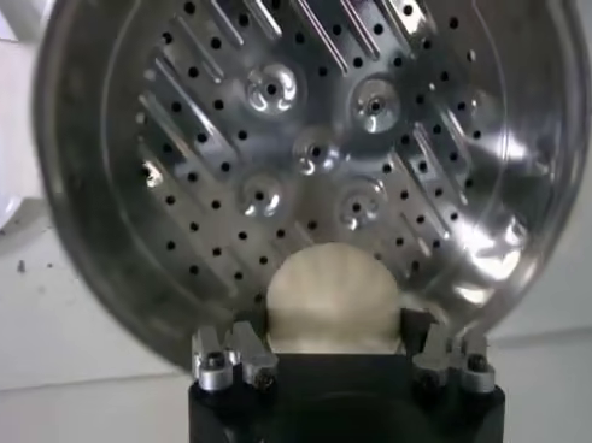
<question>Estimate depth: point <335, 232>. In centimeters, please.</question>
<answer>27.9</answer>
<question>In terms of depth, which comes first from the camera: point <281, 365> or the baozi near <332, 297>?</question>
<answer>point <281, 365></answer>
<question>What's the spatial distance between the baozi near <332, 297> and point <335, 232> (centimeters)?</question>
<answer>7.4</answer>
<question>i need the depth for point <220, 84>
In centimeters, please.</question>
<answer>25.1</answer>
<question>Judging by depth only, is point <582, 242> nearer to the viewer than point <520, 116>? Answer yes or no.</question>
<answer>No</answer>
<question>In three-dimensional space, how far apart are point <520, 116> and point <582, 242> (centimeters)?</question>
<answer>30.9</answer>
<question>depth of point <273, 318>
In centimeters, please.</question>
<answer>21.9</answer>
